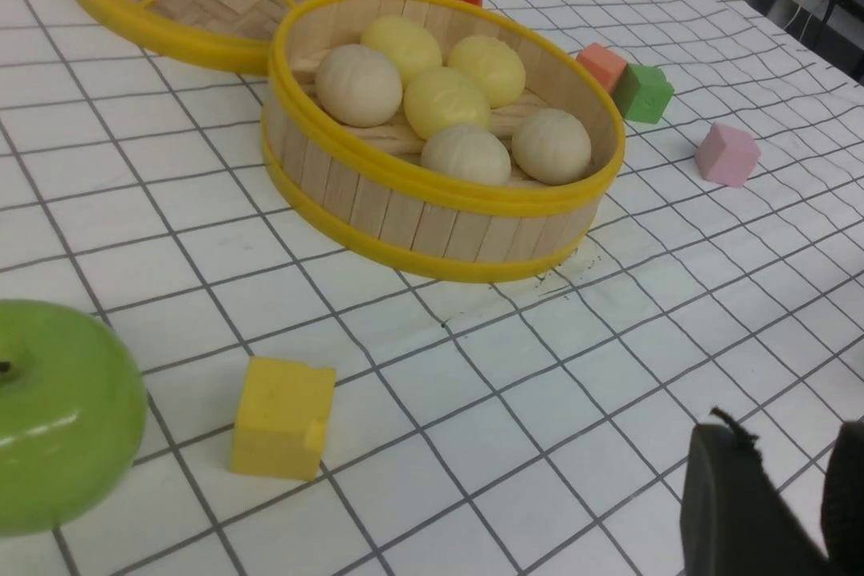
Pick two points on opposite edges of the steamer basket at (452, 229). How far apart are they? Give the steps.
True size ≈ 19.2 cm
Edges: (270, 82), (602, 193)
Size in the image = sqrt((602 - 270)^2 + (193 - 82)^2) = 350 px
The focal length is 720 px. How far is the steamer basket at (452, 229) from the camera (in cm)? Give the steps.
Distance from the camera = focal length * true size / size in the image = 720 * 19.2 / 350 = 39.5 cm
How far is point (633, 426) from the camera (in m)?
0.38
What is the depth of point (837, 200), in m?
0.65
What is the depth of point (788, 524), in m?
0.09
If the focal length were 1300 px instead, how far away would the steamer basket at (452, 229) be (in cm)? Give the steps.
Distance from the camera = focal length * true size / size in the image = 1300 * 19.2 / 350 = 71.3 cm
